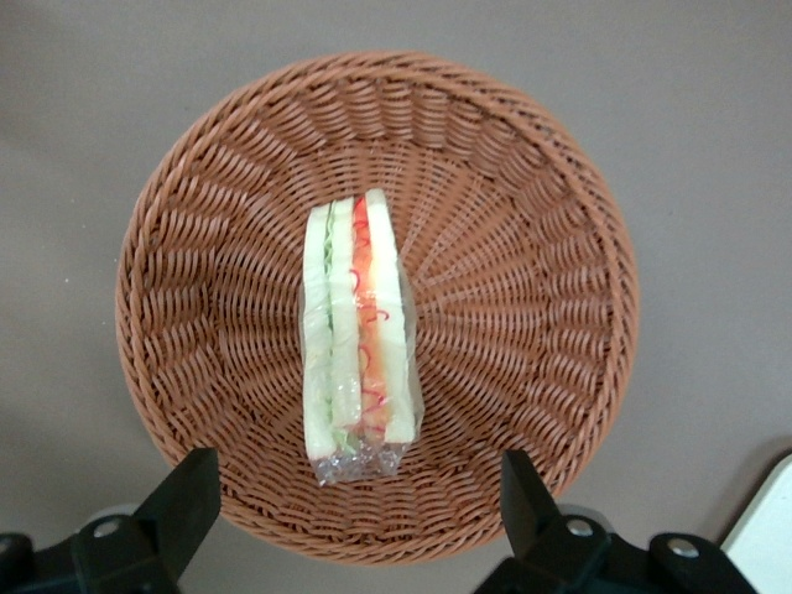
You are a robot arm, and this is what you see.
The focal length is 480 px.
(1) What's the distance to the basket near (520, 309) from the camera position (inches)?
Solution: 12.2 inches
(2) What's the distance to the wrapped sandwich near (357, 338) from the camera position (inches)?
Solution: 8.4 inches
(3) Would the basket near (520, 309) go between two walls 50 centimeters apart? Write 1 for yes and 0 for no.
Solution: 1
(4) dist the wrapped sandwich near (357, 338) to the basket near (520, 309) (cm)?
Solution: 13.6 centimeters
